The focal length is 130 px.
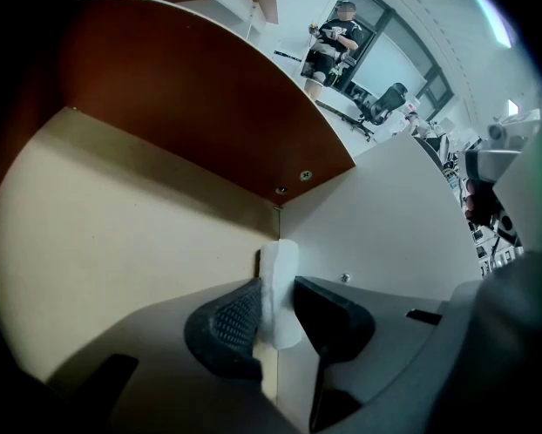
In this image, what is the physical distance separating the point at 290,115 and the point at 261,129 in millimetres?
23

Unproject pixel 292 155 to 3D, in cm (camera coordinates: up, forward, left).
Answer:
(5.5, 11.0, -1.9)

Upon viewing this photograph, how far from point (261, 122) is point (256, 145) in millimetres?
28

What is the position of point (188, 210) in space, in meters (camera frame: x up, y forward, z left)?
(0.005, 0.102, 0.070)

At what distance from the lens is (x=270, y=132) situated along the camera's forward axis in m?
0.089

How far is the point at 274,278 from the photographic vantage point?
0.098 m

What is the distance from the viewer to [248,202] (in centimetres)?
13.6

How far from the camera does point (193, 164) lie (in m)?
0.115

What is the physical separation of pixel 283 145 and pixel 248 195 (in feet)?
0.205

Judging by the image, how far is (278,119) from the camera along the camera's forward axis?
0.080 metres

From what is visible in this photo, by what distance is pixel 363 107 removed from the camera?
1572 millimetres

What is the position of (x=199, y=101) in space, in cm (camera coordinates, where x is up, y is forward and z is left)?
(7.6, 6.4, 4.8)

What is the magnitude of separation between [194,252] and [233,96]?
0.121m

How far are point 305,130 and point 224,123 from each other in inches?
2.42

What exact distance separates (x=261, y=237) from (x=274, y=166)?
2.89 inches

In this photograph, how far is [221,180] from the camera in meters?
0.129

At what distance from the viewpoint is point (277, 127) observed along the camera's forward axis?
0.279ft

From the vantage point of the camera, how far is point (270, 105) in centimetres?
7.1

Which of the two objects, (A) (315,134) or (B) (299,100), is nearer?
(B) (299,100)
